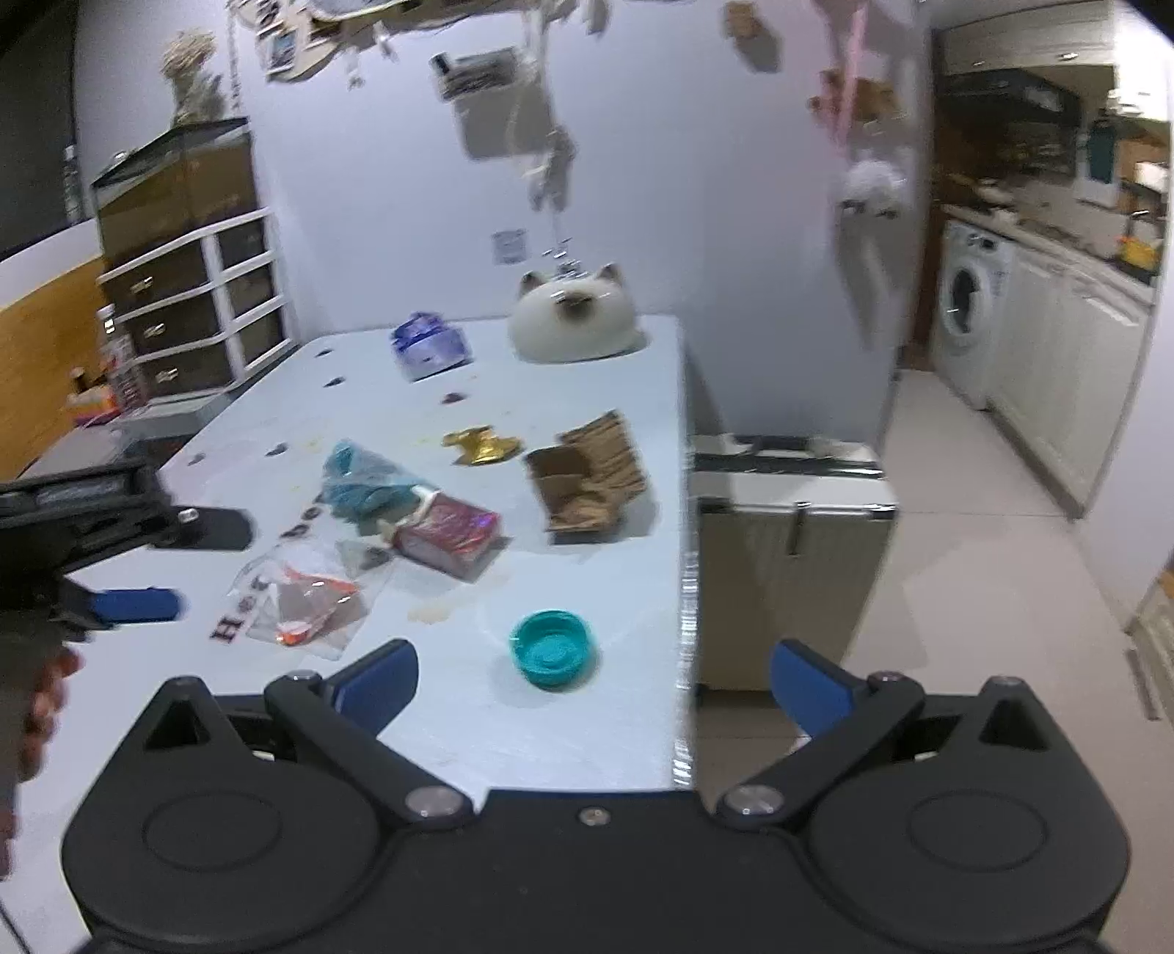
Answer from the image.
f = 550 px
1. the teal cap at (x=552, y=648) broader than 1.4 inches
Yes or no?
yes
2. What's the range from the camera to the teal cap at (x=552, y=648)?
roughly 13.2 inches
